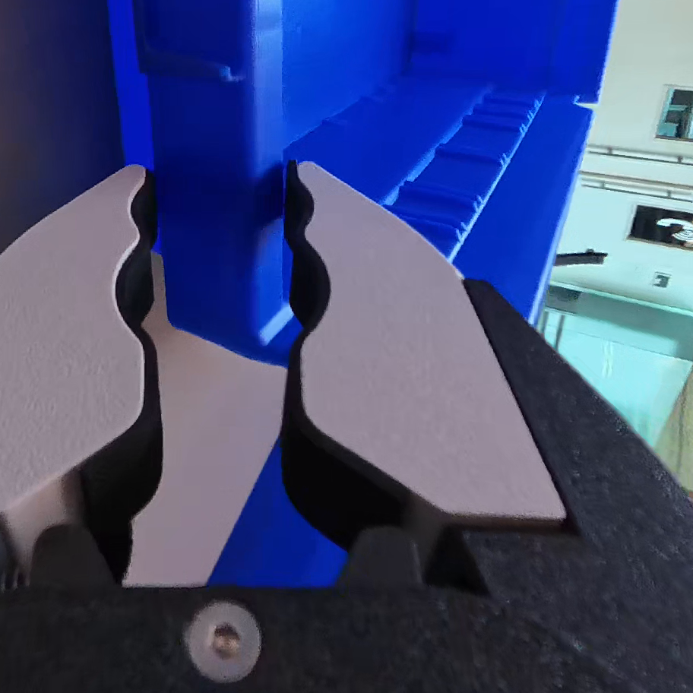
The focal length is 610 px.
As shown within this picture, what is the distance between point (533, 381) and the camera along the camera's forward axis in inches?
3.39

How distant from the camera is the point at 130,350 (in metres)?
0.079

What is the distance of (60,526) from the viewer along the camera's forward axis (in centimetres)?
6.1

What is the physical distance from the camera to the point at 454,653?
58 mm

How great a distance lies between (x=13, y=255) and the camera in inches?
3.48

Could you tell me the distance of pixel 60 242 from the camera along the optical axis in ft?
0.305

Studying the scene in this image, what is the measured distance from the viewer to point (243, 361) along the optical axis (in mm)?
260
